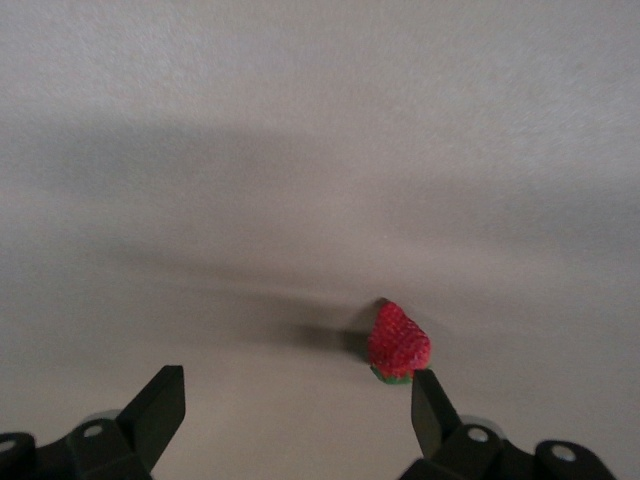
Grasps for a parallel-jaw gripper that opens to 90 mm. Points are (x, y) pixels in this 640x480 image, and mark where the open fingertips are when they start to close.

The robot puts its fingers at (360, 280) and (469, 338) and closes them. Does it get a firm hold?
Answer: No

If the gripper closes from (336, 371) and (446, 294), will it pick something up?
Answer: Yes

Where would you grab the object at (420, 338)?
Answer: [[345, 348], [446, 332]]

